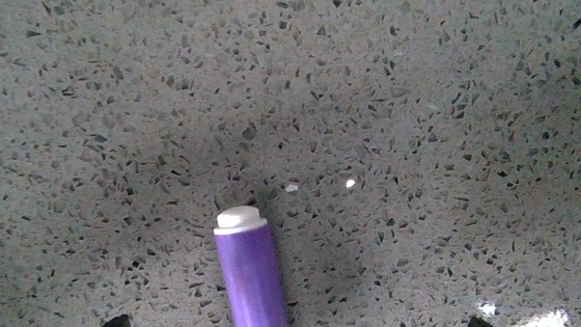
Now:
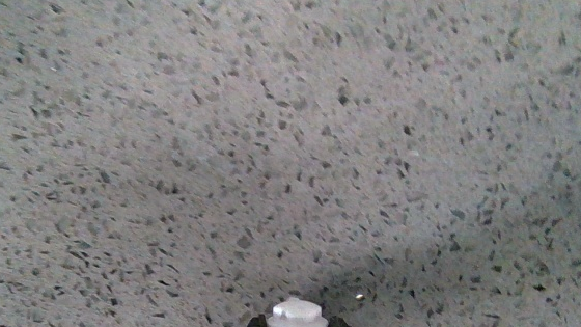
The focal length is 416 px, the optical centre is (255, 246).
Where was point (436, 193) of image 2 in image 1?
[417, 89]
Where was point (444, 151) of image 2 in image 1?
[425, 50]
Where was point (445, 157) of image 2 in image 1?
[426, 56]
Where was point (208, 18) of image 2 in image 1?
out of view
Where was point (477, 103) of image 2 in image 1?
[454, 6]
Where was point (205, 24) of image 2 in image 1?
out of view
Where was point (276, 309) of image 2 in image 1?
moved
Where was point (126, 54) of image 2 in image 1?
out of view
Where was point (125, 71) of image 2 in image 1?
out of view
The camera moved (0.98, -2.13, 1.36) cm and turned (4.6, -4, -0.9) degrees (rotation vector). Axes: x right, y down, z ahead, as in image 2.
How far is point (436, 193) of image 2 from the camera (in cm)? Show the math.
In image 1: (417, 89)
Lens distortion: small
Without the rotation = (417, 89) rotated by (-4.6, 4, 0.9) degrees = (449, 125)
Parallax in y = 125 - 193 = -68 px
Pixels from centre = 125 - 246 = -121 px
Depth = (focal length * move down - pixels from centre * move ahead) / parallax = (416 * (-2.13) - (-121) * 1.36) / (-68) = (-886.08 - (-164.56)) / (-68) = -721.52 / (-68) = 10.6 cm
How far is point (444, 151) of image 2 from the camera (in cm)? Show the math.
In image 1: (425, 50)
Lens distortion: small
Without the rotation = (425, 50) rotated by (-4.6, 4, 0.9) degrees = (456, 87)
Parallax in y = 87 - 151 = -64 px
Pixels from centre = 87 - 246 = -159 px
Depth = (focal length * move down - pixels from centre * move ahead) / parallax = (416 * (-2.13) - (-159) * 1.36) / (-64) = (-886.08 - (-216.24)) / (-64) = -669.84 / (-64) = 10.5 cm
